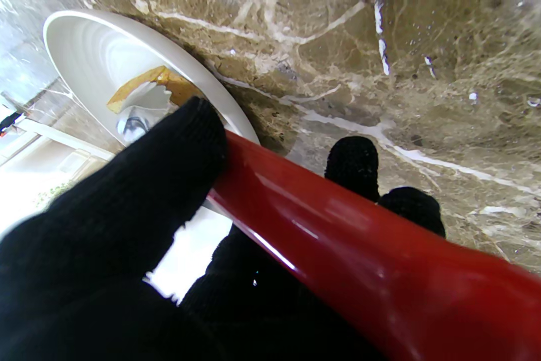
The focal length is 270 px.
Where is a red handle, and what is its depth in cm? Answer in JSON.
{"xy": [443, 304], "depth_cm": 6.4}
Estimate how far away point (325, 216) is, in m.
0.08
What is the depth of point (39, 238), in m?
0.05
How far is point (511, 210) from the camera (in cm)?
18.9
